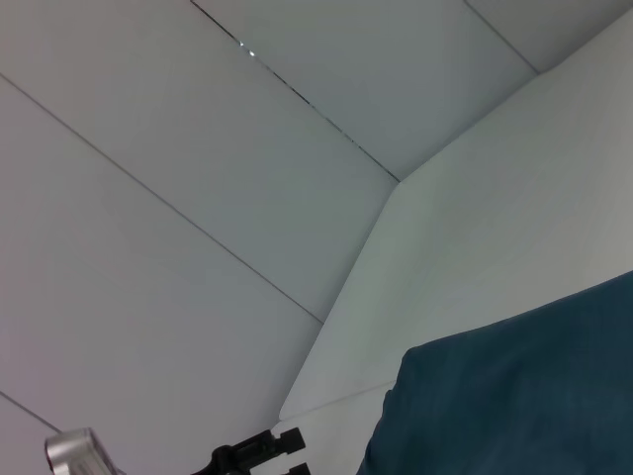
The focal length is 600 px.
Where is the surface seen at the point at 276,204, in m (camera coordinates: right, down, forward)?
(-0.086, -0.068, 1.127)

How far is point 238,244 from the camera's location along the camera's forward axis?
3.486 ft

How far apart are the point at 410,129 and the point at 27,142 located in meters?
0.68

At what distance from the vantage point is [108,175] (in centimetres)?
99.2

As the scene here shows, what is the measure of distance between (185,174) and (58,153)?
0.20m

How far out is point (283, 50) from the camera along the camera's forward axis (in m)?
1.17

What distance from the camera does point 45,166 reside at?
94.7 cm

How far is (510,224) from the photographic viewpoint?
2.311 feet

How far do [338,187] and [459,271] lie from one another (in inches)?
20.20

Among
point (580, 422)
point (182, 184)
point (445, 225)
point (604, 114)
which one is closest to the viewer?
point (580, 422)

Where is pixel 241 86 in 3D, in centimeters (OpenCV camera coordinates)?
(-15.7, -30.1, 117.4)

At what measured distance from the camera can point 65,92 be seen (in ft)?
3.29

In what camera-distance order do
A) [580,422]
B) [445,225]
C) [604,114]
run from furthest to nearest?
[445,225] > [604,114] > [580,422]

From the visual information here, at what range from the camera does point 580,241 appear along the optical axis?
0.56m

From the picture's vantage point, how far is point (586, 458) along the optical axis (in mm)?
383

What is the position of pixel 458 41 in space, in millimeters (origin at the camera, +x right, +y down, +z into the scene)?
(229, -335, 1015)

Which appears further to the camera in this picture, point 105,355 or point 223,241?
point 223,241

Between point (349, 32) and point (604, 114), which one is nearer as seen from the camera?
point (604, 114)

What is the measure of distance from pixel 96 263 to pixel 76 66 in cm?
34.9

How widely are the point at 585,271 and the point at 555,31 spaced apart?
0.56 m

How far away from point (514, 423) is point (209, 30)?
97.5cm

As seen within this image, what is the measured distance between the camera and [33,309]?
2.843 feet

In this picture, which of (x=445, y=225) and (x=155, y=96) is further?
(x=155, y=96)
